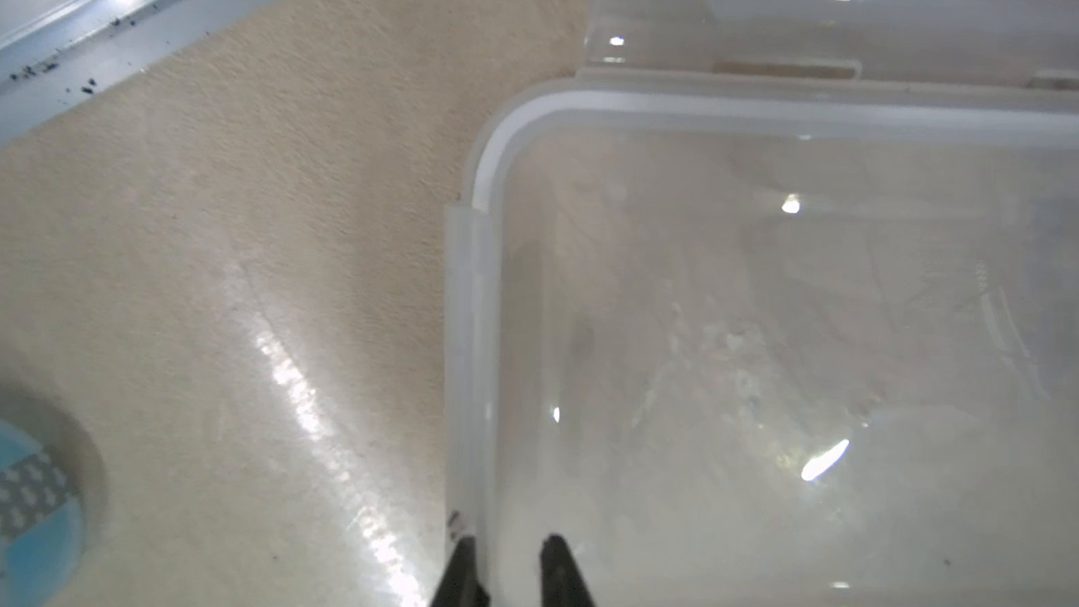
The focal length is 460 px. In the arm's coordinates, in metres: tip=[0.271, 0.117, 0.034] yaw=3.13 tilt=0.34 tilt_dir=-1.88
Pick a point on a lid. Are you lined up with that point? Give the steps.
Lid: at (821, 333)
Spot straight below the gripper: (507, 506)
Gap right in the image ~ 0.076 m
Gap up in the image ~ 0.039 m
Image right, in the arm's axes = (cos(yaw), sin(yaw)) = (cos(3.13), sin(3.13)) = (-1.000, 0.012)
Image up, in the arm's axes = (-sin(yaw), cos(yaw)) = (-0.012, -1.000)
Move = gap right * image right + gap up * image up = 0.076 * (-1.000, 0.012) + 0.039 * (-0.012, -1.000) = (-0.076, -0.038) m
Target = tip + move = (0.271, 0.117) + (-0.076, -0.038) = (0.195, 0.079) m
Length of the move = sqrt((-0.076)**2 + (-0.038)**2) = 0.085 m
Lined up (within 0.02 m)? 0.085 >= 0.02, so no
